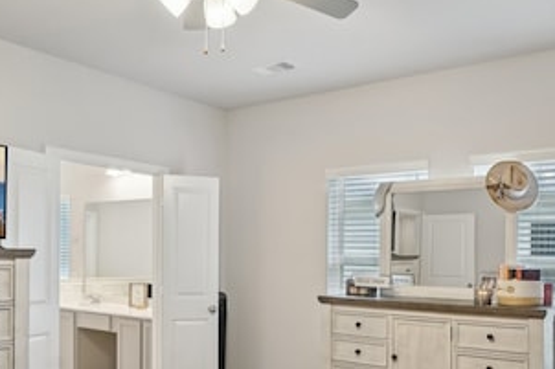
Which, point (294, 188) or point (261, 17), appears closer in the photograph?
point (261, 17)

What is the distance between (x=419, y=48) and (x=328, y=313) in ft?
5.96

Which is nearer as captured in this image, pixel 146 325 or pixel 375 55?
pixel 375 55

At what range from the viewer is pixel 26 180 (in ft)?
12.6

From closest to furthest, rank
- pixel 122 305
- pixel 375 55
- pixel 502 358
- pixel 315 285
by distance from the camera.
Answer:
pixel 502 358 → pixel 375 55 → pixel 315 285 → pixel 122 305

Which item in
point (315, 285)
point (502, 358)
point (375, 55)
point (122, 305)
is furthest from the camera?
point (122, 305)

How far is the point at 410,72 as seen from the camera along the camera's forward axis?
14.0 feet

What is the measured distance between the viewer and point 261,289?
5047 mm

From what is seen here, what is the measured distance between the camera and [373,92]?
454cm

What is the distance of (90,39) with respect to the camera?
386 cm

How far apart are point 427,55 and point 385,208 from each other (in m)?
1.05

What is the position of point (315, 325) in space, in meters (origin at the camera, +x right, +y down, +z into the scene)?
(0.32, 1.17, 4.66)

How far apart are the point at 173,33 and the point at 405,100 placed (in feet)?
5.63

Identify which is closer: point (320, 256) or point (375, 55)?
point (375, 55)

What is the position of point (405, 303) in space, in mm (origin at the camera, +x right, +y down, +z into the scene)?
(796, 741, 3474)

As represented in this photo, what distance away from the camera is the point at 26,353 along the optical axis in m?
3.30

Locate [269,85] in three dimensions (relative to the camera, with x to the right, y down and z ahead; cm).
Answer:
(-5, -75, 470)

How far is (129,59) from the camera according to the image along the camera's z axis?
4218 mm

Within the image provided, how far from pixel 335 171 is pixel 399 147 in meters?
0.58

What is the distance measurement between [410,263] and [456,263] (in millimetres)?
326

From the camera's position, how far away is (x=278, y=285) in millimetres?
4938

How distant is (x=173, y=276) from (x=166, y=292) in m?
0.14

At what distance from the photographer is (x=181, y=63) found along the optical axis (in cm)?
425
